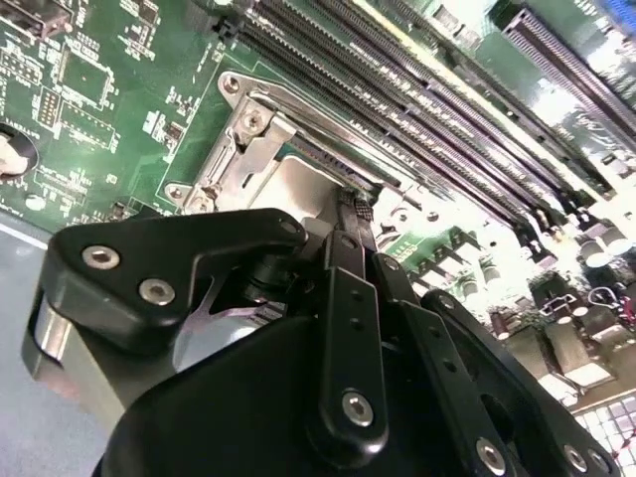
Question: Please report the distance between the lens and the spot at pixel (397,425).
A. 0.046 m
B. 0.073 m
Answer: B. 0.073 m

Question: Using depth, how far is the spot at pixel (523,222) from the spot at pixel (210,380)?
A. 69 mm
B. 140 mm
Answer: B. 140 mm

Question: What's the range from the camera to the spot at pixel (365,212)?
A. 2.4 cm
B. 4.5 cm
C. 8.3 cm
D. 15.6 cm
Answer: D. 15.6 cm

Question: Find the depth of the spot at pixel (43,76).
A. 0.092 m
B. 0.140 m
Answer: B. 0.140 m

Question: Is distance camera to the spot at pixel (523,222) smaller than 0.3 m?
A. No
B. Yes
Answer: B. Yes

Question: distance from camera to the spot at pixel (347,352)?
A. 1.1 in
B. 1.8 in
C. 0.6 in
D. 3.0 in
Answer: D. 3.0 in

